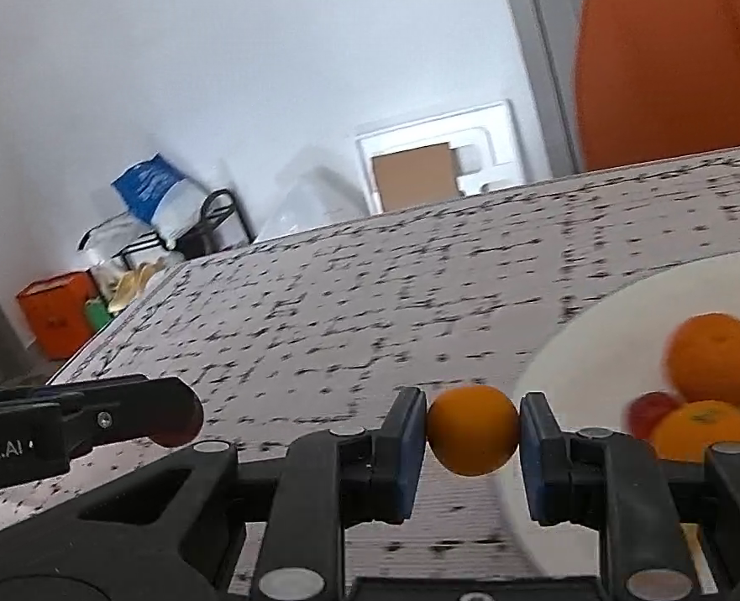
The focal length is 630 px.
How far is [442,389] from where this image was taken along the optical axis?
319 mm

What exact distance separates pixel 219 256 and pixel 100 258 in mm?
1634

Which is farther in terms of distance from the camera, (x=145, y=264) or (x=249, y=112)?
(x=145, y=264)

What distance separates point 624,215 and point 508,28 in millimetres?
1337

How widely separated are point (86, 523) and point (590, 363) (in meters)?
0.224

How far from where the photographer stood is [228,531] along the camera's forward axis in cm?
8.7

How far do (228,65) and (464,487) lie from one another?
1.836 metres

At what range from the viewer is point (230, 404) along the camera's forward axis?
0.375 meters

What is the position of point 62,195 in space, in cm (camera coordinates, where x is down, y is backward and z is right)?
(-39.1, -229.9, -126.0)

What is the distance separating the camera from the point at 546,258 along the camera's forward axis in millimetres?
397

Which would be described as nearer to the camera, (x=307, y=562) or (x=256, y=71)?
(x=307, y=562)

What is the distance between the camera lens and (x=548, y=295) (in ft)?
1.164

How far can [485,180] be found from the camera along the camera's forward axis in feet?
5.763

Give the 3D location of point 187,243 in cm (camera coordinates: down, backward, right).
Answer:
(-17.8, -201.6, -60.8)

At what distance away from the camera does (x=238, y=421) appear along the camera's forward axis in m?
0.353

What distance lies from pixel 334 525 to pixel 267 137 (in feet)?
6.428

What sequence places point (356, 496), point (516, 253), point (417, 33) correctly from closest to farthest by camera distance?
point (356, 496) < point (516, 253) < point (417, 33)

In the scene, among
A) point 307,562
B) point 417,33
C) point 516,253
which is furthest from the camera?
point 417,33

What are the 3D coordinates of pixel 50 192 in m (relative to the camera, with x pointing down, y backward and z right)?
(-0.408, -2.307, -1.325)

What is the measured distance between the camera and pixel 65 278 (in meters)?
2.381

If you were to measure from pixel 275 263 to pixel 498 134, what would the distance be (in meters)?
1.281

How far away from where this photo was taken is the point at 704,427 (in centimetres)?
18.6
